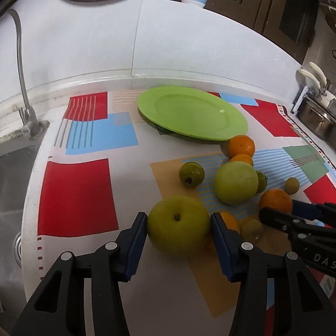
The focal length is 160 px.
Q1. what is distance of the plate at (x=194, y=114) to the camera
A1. Roughly 29.7 cm.

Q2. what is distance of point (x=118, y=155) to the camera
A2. Roughly 19.9 cm.

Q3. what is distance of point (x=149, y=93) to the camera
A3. Roughly 30.6 cm.

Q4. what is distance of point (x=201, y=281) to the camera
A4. Roughly 10.9 cm.

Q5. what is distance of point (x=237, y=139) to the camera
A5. Roughly 20.9 cm.

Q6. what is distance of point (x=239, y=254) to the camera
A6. Roughly 6.5 cm.

